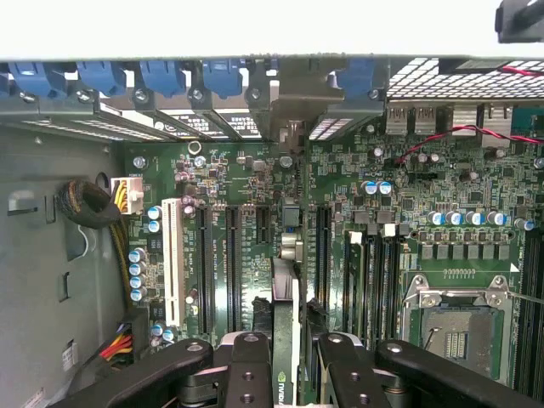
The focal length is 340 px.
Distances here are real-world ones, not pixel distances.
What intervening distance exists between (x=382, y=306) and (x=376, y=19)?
0.202m

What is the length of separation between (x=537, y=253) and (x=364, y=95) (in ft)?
0.653

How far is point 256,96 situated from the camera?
118 mm

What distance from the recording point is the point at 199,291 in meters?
0.235

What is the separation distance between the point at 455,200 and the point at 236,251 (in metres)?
0.153

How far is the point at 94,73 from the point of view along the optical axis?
4.12 inches

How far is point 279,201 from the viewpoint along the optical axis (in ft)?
0.751

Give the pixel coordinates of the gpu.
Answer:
[286,294]

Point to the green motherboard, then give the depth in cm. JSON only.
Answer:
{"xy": [246, 183], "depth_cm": 22.8}

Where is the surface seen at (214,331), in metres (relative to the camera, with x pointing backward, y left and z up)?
(-0.238, 0.040, -0.088)

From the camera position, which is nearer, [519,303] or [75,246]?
[75,246]

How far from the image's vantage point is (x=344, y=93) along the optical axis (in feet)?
0.361

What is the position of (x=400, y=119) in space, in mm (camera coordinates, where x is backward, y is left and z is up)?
(-206, -80, 55)

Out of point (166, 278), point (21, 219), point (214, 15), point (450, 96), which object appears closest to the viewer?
point (214, 15)

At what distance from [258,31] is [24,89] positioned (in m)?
0.087

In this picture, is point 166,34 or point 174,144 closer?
point 166,34

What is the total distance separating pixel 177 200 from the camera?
0.220m

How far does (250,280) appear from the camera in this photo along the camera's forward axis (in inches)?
9.22

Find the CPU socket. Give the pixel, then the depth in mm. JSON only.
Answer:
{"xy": [455, 328], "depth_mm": 233}

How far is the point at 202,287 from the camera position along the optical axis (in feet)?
0.770
